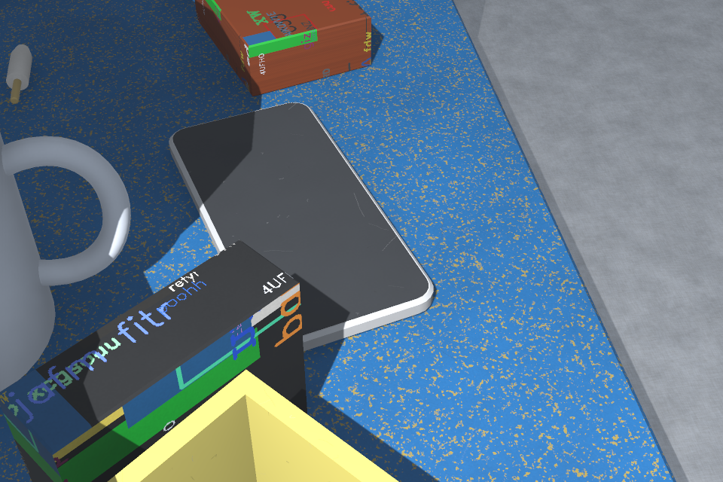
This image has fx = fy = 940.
Q: Which is the more distant of the phone near (302, 218) and the mug near (21, 254)?
A: The phone
Q: What is the Euclidean distance between the plug near (19, 71) and the mug near (21, 254)? A rough figure will do.
A: 182 mm
Q: What's the length of the vector from the point at (696, 409) to the phone near (302, 218)? A rough figure will do.
A: 1128 mm
Q: How far is the point at (279, 1) from the point at (268, 166)? A rough figure will do.
A: 113 mm
Q: Distance of the point at (336, 376) relative to the point at (282, 136)? A rough figure will do.
A: 139 mm
Q: Report the depth value at the point at (268, 166). A rough figure will do.
A: 422 mm
Q: From where this photo was taken, how far away is the plug near (19, 71)? A rough figure will do.
A: 476 mm
Q: checking depth order, the point at (279, 1) or the point at (696, 409) nearer the camera?
A: The point at (279, 1)
